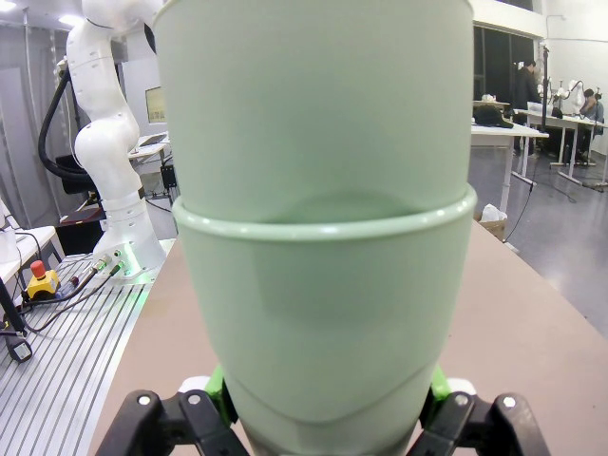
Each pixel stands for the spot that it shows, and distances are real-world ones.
How far from the spot at pixel [119, 345] is the spot at pixel [30, 186]?
392.4 cm.

From the camera, how far is the spot at pixel [273, 131]?
5.0 cm.

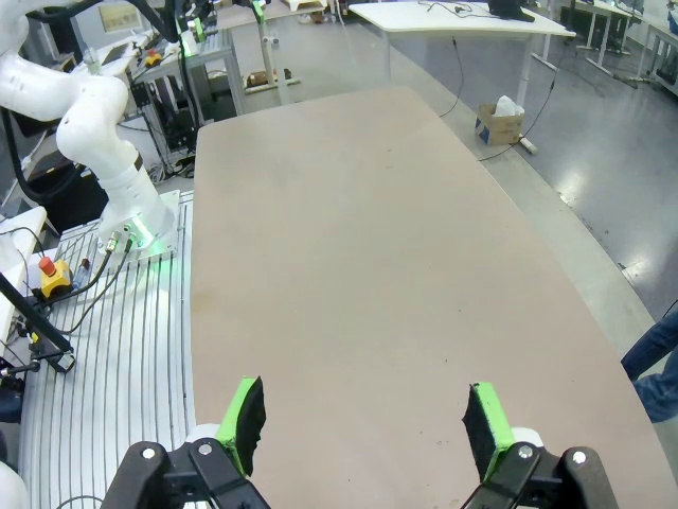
How far from the spot at pixel [645, 150] is the spot at pixel [141, 128]?
377.8 cm.

From the camera, how far is the spot at pixel [491, 170]?
216.2 cm.

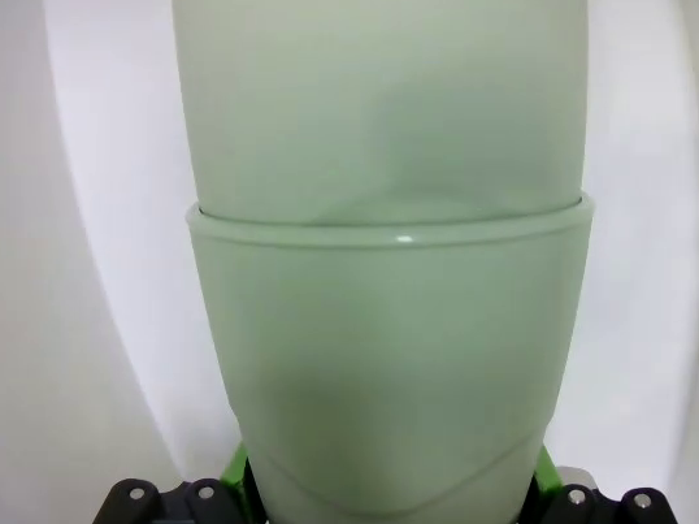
How far from the spot at pixel [580, 497] is the spot at pixel [224, 509]?
7.5 cm.

From the camera, how far is the spot at pixel [134, 472]?
21.7 cm.

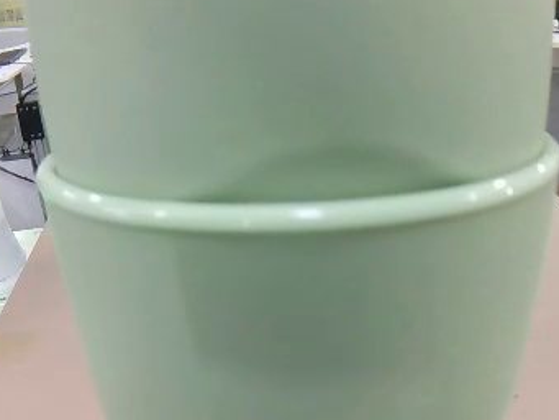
How far from the spot at pixel [243, 391] is the spot at pixel [36, 297]?
51.5 cm.

From the camera, how far is the spot at pixel [243, 391]?
6.2 cm.

